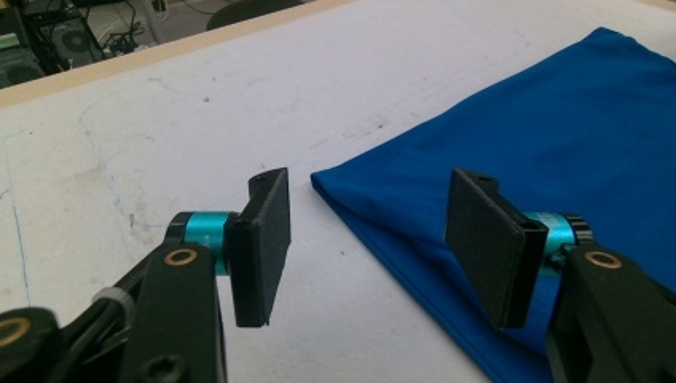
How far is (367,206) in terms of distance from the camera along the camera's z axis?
209mm

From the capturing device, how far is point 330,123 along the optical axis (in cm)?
27.2

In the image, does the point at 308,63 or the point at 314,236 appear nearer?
the point at 314,236

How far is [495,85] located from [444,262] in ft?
0.630

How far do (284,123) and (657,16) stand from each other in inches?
18.12

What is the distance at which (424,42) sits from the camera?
36.2cm

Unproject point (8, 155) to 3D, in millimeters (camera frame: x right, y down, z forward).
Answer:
(-240, -26, 251)

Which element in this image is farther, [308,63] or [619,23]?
[619,23]

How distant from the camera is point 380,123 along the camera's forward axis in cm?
27.2

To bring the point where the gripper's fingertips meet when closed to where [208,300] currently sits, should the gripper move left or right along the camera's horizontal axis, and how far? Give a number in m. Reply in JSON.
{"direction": "left", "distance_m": 0.032}

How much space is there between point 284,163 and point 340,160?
39 mm

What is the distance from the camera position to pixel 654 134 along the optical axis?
0.259 metres

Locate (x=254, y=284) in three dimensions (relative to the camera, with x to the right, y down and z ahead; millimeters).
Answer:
(-19, 21, 79)

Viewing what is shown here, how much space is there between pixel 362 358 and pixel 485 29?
37.3 centimetres

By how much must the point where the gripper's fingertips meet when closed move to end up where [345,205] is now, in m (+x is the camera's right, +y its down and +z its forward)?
(-0.006, 0.006, 0.102)

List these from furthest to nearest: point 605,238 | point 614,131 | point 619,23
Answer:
point 619,23, point 614,131, point 605,238

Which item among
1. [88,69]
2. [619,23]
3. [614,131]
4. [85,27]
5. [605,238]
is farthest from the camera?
[85,27]

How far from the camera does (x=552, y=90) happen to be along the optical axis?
0.952ft

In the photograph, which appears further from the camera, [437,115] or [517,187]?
[437,115]

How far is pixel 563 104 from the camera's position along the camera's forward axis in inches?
11.05

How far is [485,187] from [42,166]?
0.291m

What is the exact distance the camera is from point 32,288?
7.18 inches

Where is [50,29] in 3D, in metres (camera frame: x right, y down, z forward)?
(-0.942, -0.530, 1.124)

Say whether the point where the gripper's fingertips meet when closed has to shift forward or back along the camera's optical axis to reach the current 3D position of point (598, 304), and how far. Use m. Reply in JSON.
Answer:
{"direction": "back", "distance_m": 0.053}

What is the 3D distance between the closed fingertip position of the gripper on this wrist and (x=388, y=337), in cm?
8.7

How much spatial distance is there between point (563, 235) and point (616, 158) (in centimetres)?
22.0

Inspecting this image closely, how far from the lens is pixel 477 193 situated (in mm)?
93
